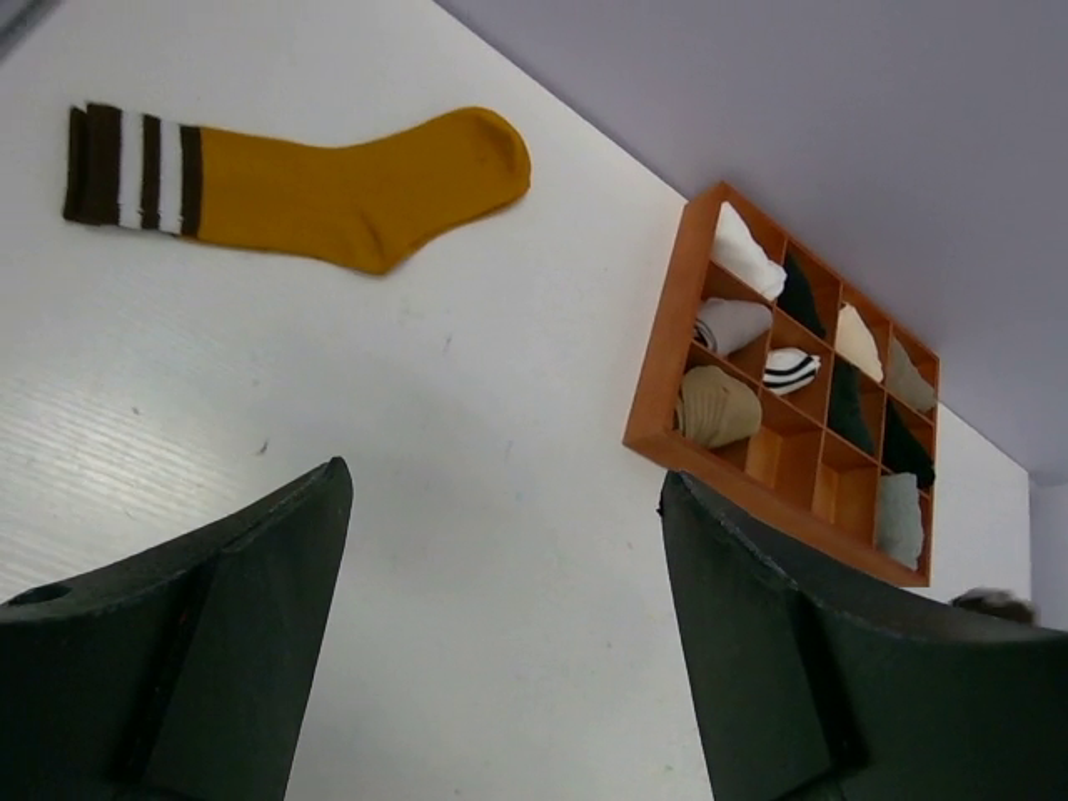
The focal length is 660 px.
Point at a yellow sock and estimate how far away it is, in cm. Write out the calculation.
Location: (357, 207)
Opposite edges: (69, 186), (525, 192)
Size in the image = sqrt((525 - 69)^2 + (192 - 186)^2) = 456 px
True size ≈ 29.8 cm
Depth = focal length * true size / size in the image = 660 * 29.8 / 456 = 43.1 cm
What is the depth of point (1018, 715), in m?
0.045
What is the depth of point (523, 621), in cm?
44.7
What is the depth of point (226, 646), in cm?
9.1
